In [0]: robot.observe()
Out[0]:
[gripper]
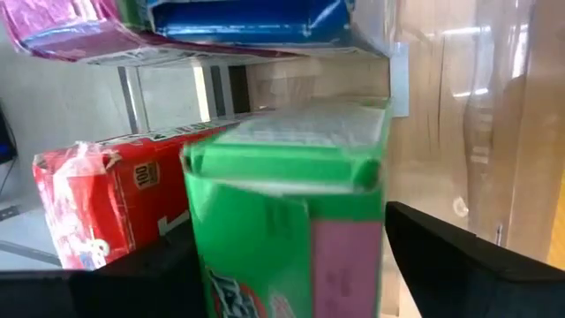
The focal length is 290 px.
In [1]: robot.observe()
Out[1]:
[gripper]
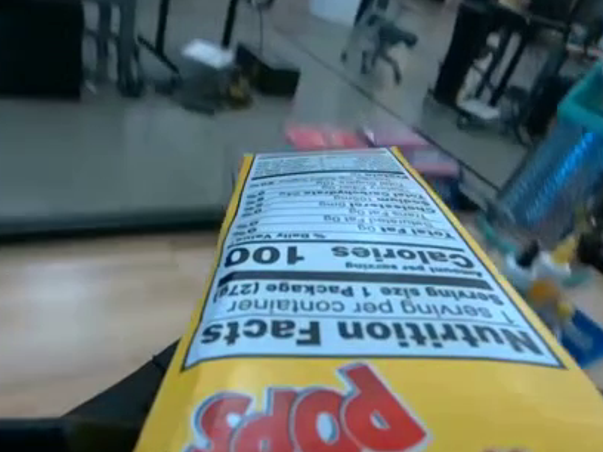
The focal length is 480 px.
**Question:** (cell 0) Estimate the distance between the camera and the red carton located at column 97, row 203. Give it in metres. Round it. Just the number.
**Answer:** 0.07

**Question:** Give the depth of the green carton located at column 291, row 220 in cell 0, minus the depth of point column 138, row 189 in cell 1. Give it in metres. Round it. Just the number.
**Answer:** -1.95

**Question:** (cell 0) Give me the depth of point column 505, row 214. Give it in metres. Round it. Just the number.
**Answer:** 0.15

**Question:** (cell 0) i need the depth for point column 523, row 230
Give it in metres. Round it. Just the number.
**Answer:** 0.15

